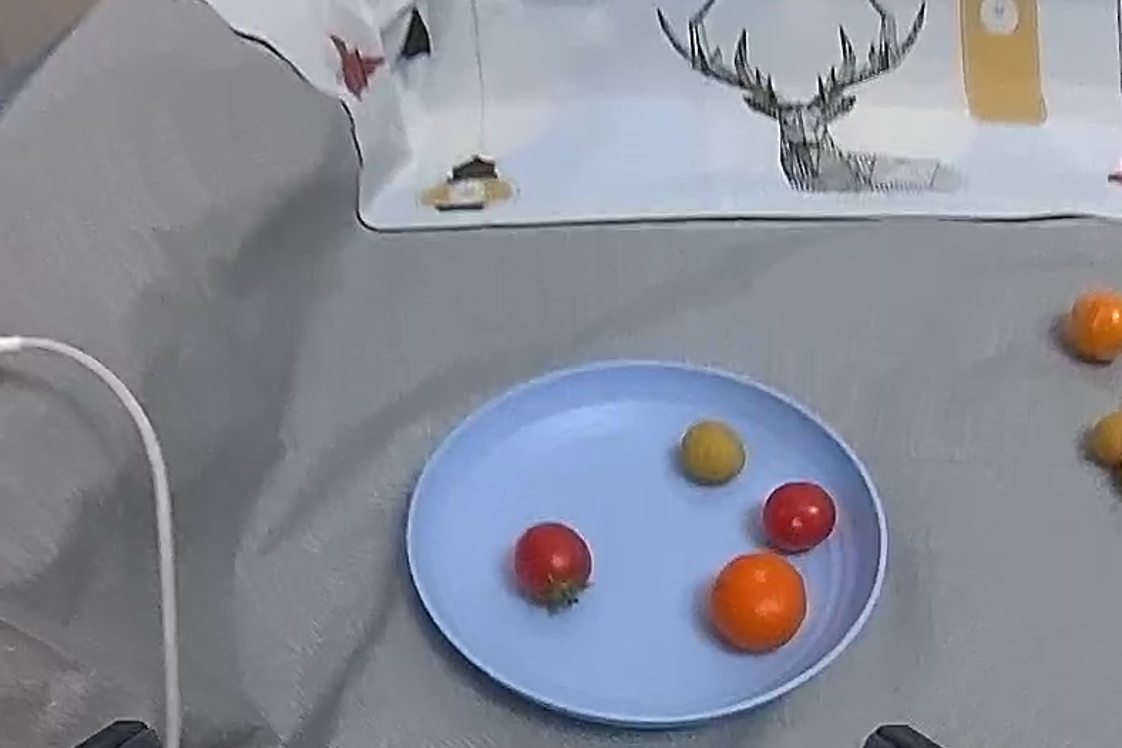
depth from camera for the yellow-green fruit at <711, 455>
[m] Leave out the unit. 0.459
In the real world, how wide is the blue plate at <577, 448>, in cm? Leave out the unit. 19.5
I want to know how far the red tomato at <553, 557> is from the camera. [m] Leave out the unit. 0.414
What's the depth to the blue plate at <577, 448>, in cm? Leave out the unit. 48.0
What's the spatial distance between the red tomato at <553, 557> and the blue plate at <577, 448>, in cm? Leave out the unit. 8.0
